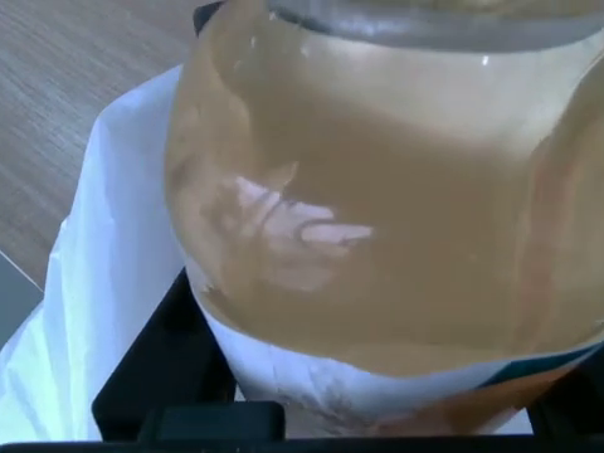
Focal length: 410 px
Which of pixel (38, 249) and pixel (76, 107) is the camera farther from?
pixel (76, 107)
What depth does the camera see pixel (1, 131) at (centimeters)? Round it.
27
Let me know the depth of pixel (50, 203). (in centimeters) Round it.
24
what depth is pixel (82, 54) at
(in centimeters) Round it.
31
